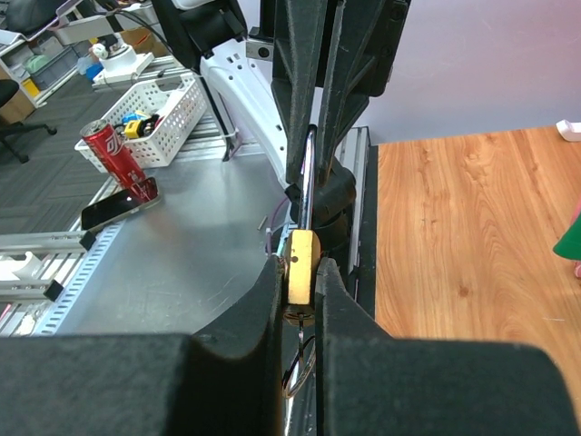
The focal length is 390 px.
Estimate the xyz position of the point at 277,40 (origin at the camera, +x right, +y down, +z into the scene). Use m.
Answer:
(-0.006, -0.086, 0.189)

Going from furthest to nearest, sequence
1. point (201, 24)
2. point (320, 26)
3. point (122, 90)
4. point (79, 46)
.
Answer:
1. point (79, 46)
2. point (122, 90)
3. point (201, 24)
4. point (320, 26)

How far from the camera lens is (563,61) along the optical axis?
62.6 cm

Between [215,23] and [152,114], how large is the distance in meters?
0.559

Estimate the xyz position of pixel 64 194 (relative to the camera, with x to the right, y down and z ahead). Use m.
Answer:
(-1.424, -0.148, 2.584)

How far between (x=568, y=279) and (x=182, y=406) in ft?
1.848

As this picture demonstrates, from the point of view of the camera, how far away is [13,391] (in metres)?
0.033

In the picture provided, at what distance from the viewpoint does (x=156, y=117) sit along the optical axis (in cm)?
97.6

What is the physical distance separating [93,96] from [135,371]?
13.994ft

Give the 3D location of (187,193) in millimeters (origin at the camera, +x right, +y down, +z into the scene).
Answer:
(-206, -51, 807)

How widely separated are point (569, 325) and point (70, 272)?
0.778 m

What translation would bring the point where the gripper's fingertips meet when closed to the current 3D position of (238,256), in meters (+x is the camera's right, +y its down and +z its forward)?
(-0.089, 0.044, 0.493)

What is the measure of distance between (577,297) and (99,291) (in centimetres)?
70.2

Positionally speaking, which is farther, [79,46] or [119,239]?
[79,46]

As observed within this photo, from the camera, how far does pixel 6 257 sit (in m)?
0.792

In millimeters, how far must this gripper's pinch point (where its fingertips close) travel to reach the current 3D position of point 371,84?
109

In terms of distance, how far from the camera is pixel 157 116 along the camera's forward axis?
975 mm

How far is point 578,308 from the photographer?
43.5 centimetres

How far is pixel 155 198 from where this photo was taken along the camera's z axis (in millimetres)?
805

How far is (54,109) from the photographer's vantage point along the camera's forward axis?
375.2cm

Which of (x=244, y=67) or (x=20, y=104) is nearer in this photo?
(x=244, y=67)

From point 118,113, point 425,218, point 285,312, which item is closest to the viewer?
point 285,312

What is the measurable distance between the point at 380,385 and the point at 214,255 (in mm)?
643

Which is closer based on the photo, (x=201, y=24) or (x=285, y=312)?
(x=285, y=312)

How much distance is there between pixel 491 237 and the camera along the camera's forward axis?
1.763ft

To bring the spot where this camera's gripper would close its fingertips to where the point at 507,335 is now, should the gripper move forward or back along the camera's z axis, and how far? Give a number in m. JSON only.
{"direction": "forward", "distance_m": 0.288}

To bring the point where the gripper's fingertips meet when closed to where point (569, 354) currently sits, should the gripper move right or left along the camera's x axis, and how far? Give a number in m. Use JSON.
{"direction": "right", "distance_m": 0.301}
